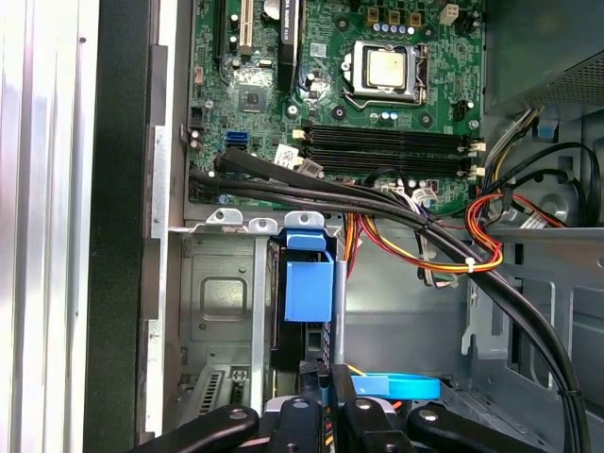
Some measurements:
### Depth estimate for the surface at x=203, y=148, please. I need it in inches. No need to be exact. Number only.
12

### The surface at x=306, y=140 is how far from the camera? I need it in inches. No need to be exact. Number only.
12

### the depth at the surface at x=133, y=316? I need it in inches. No need to be exact. Number only.
5

### Along the viewing direction, how far away is the surface at x=232, y=377? I need it in inches. No need to be exact. Number only.
11

### I'm trying to tell which is farther from the camera, the surface at x=289, y=354 or the surface at x=399, y=173.
surface at x=399, y=173

### depth of the surface at x=73, y=404
I need it in inches. No need to be exact. Number only.
12

